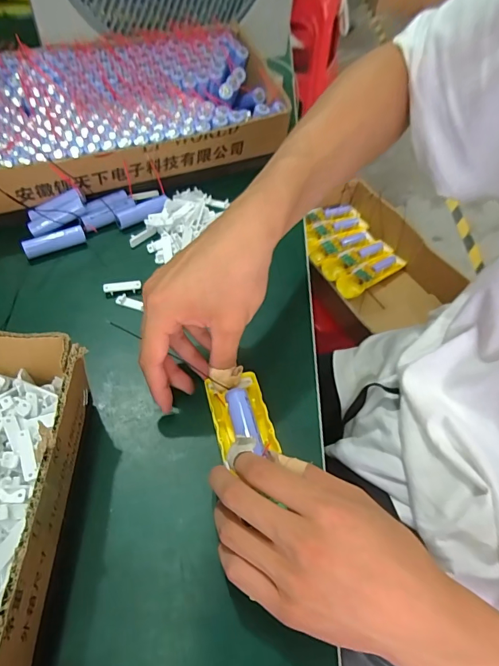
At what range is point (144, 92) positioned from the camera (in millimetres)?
533

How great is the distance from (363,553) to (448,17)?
38.9 centimetres

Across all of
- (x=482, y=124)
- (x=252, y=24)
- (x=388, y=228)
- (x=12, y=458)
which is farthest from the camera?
(x=388, y=228)

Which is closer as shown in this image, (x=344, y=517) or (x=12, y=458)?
(x=344, y=517)

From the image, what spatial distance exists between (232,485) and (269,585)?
0.057 meters

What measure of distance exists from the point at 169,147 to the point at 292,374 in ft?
0.987

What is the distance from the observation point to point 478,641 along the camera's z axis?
19.8cm

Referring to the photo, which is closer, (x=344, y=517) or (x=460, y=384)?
(x=344, y=517)

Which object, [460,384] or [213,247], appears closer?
[213,247]

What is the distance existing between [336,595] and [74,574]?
163 mm

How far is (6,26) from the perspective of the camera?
4.089 feet

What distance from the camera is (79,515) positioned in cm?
25.9

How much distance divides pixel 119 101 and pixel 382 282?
0.579 m

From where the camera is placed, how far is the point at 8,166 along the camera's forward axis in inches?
16.82

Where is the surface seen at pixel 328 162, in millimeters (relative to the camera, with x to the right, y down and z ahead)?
(58, -127, 339)

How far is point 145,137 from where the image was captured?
47.9 centimetres

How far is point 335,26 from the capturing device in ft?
7.860

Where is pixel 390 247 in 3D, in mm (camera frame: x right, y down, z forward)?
(288, -170, 920)

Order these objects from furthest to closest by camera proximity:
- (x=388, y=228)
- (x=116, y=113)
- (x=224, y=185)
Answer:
(x=388, y=228), (x=224, y=185), (x=116, y=113)

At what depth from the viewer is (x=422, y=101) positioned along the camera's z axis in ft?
1.206

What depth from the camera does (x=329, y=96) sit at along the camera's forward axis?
0.366 metres

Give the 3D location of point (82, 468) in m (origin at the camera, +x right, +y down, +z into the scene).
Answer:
(-0.127, 0.103, 0.285)

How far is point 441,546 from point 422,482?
5.2 centimetres
